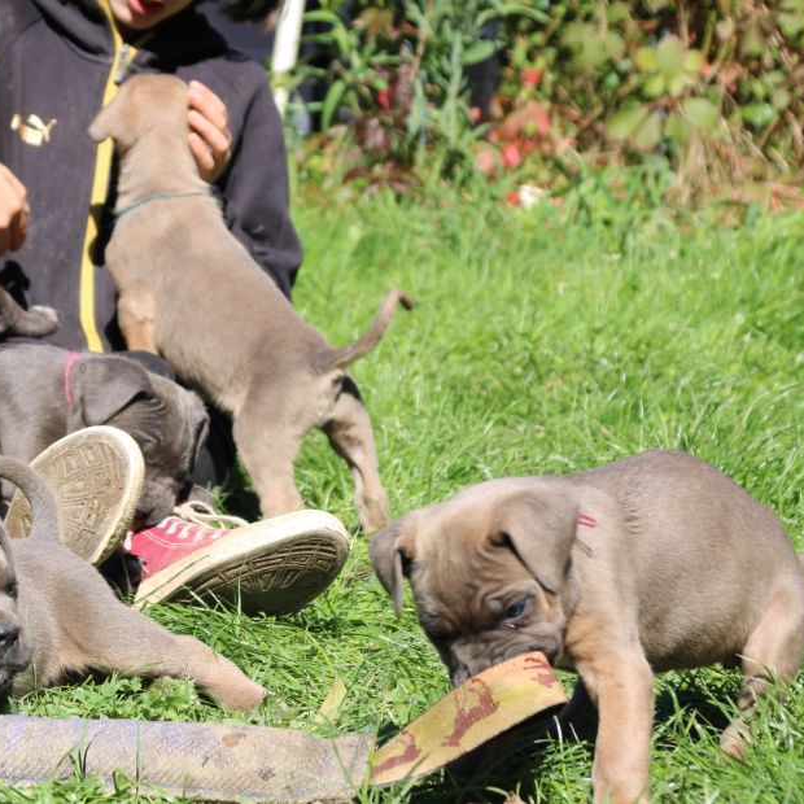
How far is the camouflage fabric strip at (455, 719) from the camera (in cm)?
275.6
